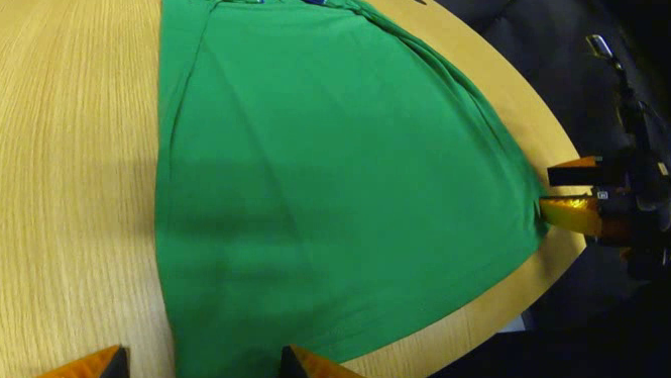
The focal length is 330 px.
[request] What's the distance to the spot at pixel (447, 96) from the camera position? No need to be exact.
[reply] 11 inches
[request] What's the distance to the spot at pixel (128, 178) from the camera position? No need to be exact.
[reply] 5 inches
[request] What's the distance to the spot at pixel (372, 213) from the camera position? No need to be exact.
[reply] 7 inches
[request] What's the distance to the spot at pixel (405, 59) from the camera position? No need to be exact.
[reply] 12 inches
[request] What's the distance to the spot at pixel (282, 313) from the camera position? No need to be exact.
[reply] 5 inches
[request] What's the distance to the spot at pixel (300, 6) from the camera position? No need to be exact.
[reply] 11 inches
